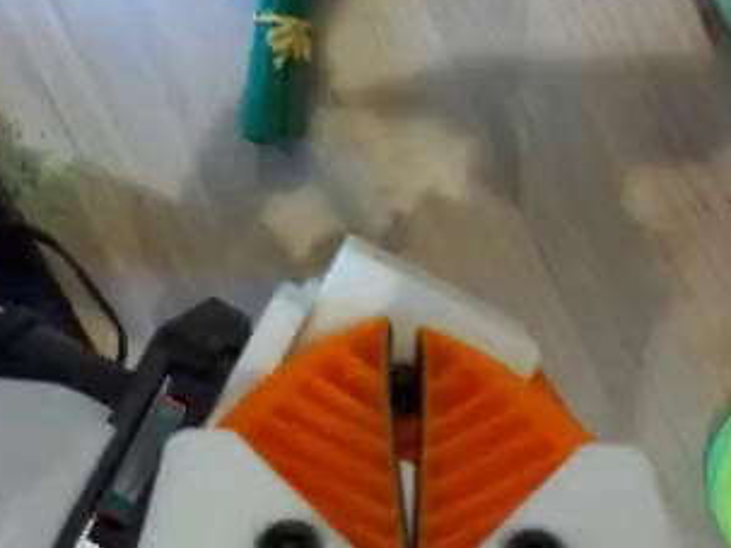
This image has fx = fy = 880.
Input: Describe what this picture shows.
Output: A gripper with ribbed fingers is held over a wooden-looking surface, with a white object just beyond its fingertips, a green object with a yellow tie near the top, and some dark equipment on the left.
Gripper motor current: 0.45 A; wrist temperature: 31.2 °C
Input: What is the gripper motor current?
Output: The gripper motor current is 0.45 A.
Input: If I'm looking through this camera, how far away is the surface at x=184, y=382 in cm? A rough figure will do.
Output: 19 cm
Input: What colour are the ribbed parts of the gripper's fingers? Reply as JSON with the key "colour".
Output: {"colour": "orange"}
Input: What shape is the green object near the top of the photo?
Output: Long and cylindrical
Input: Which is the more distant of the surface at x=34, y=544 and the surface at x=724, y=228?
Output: the surface at x=724, y=228
